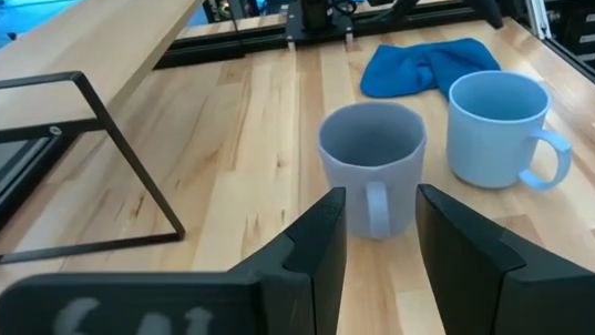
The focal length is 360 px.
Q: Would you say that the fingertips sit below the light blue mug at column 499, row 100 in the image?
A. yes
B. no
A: A. yes
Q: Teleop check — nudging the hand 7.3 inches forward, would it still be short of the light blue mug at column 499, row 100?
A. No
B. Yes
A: B. Yes
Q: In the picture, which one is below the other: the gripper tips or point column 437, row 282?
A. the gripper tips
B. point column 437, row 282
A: B. point column 437, row 282
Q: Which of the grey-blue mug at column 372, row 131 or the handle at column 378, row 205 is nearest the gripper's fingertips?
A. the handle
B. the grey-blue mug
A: A. the handle
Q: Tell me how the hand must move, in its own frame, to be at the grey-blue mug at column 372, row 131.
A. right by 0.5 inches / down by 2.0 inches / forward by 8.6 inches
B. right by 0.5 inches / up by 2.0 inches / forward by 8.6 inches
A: A. right by 0.5 inches / down by 2.0 inches / forward by 8.6 inches
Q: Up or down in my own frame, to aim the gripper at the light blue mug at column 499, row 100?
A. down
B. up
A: A. down
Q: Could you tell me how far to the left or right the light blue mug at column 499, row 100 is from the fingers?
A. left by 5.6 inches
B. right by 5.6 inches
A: B. right by 5.6 inches
